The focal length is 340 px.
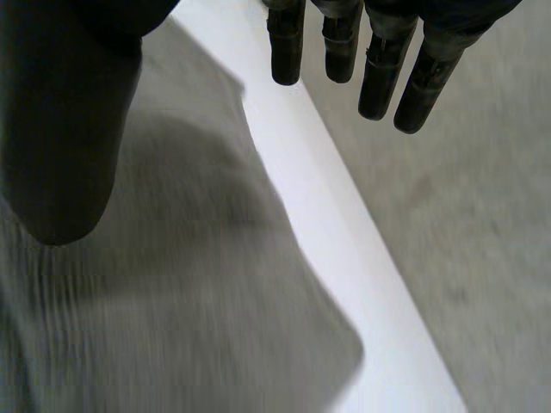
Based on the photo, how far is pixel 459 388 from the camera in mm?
535

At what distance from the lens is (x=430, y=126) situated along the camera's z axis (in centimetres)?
58.6

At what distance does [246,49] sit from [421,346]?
21.73 inches

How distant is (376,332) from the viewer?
424 millimetres

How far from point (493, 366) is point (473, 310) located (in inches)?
3.33

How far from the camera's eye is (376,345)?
408 millimetres

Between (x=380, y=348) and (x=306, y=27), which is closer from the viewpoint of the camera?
(x=380, y=348)

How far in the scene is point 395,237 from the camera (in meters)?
0.61

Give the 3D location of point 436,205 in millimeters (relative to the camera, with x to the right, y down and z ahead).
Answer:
(278, 3, 574)

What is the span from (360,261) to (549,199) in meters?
0.29

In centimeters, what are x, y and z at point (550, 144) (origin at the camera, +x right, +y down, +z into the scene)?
(41.1, -8.7, 49.6)

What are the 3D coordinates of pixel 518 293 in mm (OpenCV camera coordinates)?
(370, 136, 504)

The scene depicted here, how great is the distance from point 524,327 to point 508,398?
110 millimetres

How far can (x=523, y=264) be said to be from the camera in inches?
19.82

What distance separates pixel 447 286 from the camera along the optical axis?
0.56 metres

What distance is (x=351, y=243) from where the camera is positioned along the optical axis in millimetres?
498

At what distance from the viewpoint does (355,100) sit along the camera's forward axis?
66.4cm

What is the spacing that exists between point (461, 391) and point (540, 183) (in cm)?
34.4

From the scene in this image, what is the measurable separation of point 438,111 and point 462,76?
0.218 feet

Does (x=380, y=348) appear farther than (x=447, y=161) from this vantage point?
No
